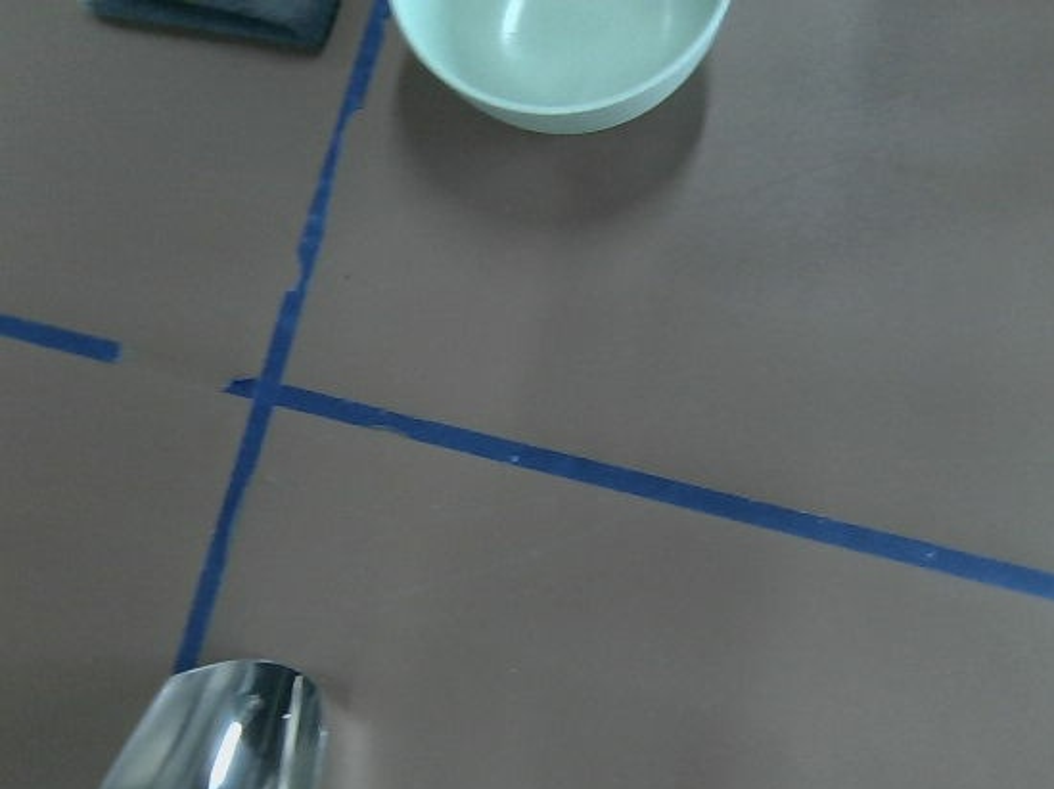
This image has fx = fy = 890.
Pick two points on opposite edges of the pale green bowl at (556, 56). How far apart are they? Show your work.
Physical span ≈ 10.1 cm
Edge pixels: (426, 67), (696, 67)
Apparent span = 696 - 426 = 270 px
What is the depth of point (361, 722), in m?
0.362
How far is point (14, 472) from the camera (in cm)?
39.1
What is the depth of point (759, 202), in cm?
36.8
